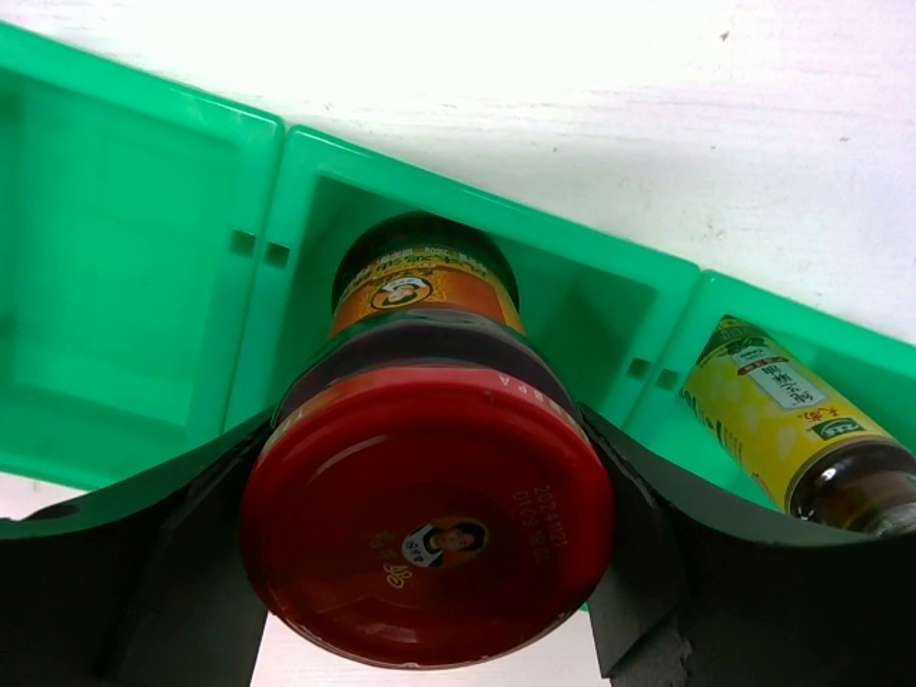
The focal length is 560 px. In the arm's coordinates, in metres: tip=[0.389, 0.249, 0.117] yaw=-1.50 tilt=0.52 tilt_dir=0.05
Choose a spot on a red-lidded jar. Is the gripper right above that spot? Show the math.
Red-lidded jar: at (427, 507)
Going straight down, the gripper lands at: (434, 414)
Error right in the picture ~ 0.001 m
Error up in the picture ~ 0.013 m (measured parallel to the ground, though from here the point appears below the landing spot)
Picture right, in the arm's axes = (cos(yaw), sin(yaw)) = (cos(-1.50), sin(-1.50)) = (0.071, -0.997)
Picture up, in the arm's axes = (-sin(yaw), cos(yaw)) = (0.997, 0.071)
Move = error right * picture right + error up * picture up = 0.001 * (0.071, -0.997) + 0.013 * (0.997, 0.071) = (0.013, 0.000) m
Target = tip + move = (0.389, 0.249) + (0.013, 0.000) = (0.402, 0.249) m
Distance to move = sqrt(0.013**2 + 0.000**2) = 0.013 m
Lined up (within 0.02 m)? 0.013 < 0.02, so yes
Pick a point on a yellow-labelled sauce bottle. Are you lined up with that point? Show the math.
Yellow-labelled sauce bottle: at (822, 458)
Going straight down, the gripper lands at: (434, 414)
Error right in the picture ~ 0.108 m
Error up in the picture ~ -0.014 m
Picture right, in the arm's axes = (cos(yaw), sin(yaw)) = (cos(-1.50), sin(-1.50)) = (0.071, -0.997)
Picture up, in the arm's axes = (-sin(yaw), cos(yaw)) = (0.997, 0.071)
Move = error right * picture right + error up * picture up = 0.108 * (0.071, -0.997) + (-0.014) * (0.997, 0.071) = (-0.006, -0.109) m
Target = tip + move = (0.389, 0.249) + (-0.006, -0.109) = (0.383, 0.140) m
Distance to move = sqrt((-0.006)**2 + (-0.109)**2) = 0.109 m
Lined up (within 0.02 m)? 0.109 >= 0.02, so no
